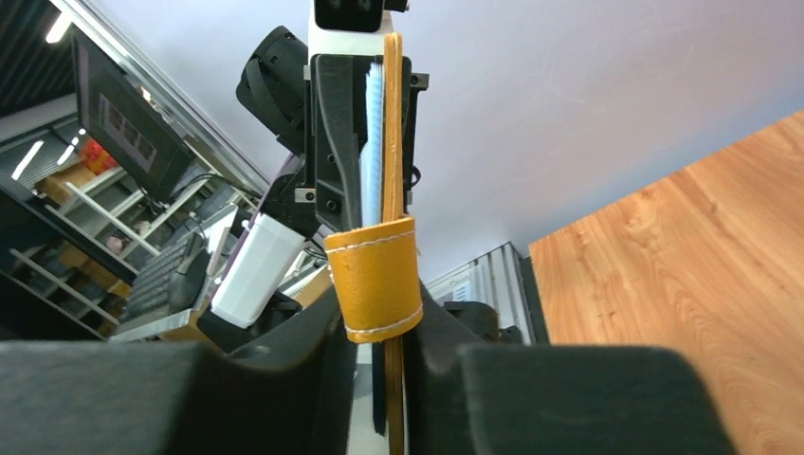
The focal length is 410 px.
the yellow leather at pixel [370, 251] fingertip range - 64 mm.
